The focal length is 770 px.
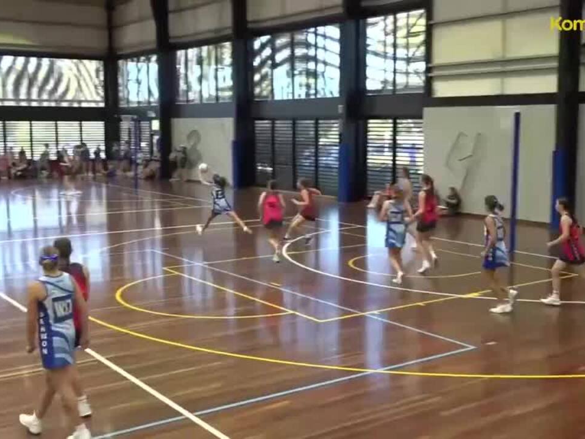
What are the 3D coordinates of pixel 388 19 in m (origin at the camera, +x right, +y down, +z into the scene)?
(3.08, -6.40, 24.68)

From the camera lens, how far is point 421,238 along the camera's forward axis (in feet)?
46.0

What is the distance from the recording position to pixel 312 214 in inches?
637

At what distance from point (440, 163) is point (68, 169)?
16.6 metres

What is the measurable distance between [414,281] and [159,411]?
6.62m

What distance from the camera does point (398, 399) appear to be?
7.27 m

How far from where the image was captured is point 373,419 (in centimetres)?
678

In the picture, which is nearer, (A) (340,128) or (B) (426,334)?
(B) (426,334)

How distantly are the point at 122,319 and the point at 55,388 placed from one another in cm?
416

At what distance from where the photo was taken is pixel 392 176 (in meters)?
25.2

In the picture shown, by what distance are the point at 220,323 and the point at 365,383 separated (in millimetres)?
2899

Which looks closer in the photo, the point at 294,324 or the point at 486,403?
the point at 486,403

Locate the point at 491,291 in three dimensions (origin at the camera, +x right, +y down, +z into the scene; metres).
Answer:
(3.09, 1.11, 11.99)

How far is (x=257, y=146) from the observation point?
31567 millimetres

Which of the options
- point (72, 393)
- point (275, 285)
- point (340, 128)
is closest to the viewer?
point (72, 393)

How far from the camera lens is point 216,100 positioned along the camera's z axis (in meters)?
33.2

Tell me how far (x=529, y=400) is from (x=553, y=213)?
42.8ft

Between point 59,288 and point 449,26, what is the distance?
18512 millimetres

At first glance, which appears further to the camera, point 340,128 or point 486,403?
point 340,128

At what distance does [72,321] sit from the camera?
19.9 ft

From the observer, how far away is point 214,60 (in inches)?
1299

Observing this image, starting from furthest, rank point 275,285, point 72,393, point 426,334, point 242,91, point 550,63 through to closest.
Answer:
1. point 242,91
2. point 550,63
3. point 275,285
4. point 426,334
5. point 72,393

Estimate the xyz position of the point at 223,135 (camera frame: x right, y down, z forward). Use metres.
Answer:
(-2.92, -3.53, 32.38)
